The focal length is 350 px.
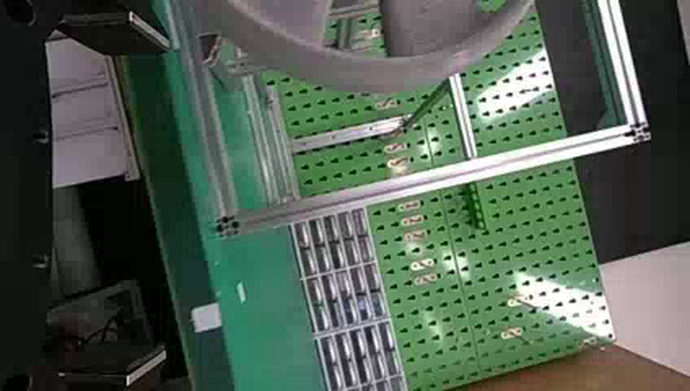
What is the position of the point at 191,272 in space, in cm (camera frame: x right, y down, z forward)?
(-12.3, 5.9, 27.7)

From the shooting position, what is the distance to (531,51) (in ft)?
4.036

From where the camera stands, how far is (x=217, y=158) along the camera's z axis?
322 mm

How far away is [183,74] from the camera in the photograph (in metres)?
0.314

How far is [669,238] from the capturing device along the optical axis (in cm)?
134.7

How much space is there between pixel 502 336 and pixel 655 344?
0.674 m

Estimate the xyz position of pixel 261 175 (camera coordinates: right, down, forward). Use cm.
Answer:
(-16.9, -4.6, 69.4)

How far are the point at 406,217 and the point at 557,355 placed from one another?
71.8cm

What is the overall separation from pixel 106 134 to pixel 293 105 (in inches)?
21.82

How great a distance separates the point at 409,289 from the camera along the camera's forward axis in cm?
117.0

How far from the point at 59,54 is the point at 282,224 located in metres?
0.801

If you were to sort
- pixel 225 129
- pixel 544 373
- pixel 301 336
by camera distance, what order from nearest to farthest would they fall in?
pixel 225 129 < pixel 301 336 < pixel 544 373

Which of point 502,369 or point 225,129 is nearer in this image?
point 225,129

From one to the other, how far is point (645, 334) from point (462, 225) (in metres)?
0.874

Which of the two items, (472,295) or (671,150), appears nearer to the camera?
(472,295)

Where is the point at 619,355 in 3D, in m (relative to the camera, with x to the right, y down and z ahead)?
(0.922, 0.532, 1.176)

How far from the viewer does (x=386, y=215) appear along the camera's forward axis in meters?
1.171

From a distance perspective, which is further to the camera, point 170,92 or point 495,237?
point 495,237

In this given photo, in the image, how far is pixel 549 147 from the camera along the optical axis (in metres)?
0.342

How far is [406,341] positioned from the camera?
116.5cm

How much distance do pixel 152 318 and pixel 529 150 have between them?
4.059ft

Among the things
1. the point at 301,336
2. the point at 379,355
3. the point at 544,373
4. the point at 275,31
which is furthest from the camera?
the point at 544,373

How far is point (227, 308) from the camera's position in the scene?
29.8cm
